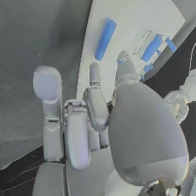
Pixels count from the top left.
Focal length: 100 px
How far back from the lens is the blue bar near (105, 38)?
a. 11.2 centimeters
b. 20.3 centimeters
a
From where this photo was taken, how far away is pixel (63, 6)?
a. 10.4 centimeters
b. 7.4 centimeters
b
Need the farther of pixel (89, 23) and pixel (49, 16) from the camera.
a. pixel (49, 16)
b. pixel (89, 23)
b
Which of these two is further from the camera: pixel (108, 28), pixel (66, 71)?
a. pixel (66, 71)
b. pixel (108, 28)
a
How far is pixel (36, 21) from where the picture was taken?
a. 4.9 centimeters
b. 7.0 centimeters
b
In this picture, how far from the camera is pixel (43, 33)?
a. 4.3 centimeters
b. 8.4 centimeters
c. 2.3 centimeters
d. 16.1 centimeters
b
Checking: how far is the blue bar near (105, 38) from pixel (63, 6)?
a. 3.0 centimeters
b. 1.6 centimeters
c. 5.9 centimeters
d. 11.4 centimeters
c
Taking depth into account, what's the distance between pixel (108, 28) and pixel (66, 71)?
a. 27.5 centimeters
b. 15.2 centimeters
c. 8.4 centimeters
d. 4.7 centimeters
c
